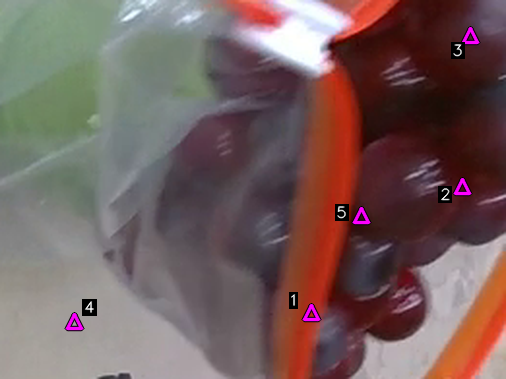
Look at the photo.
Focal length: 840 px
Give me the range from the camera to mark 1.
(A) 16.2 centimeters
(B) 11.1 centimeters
(A) 16.2 centimeters
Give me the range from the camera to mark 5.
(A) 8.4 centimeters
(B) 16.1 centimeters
(B) 16.1 centimeters
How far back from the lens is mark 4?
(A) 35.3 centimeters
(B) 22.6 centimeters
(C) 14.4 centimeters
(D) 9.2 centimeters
(A) 35.3 centimeters
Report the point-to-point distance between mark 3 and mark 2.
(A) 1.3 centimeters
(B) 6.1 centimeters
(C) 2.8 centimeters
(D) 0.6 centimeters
(C) 2.8 centimeters
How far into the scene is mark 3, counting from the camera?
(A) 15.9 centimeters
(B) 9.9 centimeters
(A) 15.9 centimeters
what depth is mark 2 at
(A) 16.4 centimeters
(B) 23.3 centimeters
(A) 16.4 centimeters
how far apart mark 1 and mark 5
2.1 centimeters
